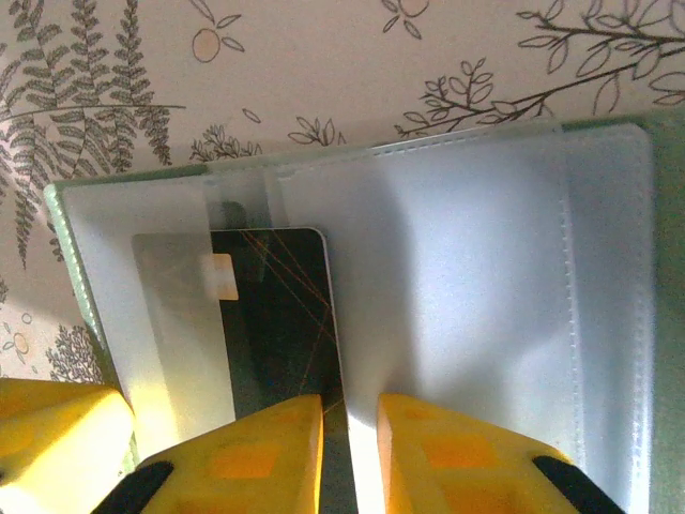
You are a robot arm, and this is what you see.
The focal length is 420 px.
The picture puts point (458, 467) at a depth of 63 mm.
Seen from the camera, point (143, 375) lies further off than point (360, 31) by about 42 mm.
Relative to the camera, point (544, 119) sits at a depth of 75 mm.
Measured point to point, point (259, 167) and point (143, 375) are 78 mm apart.
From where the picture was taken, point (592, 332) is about 77 mm away.
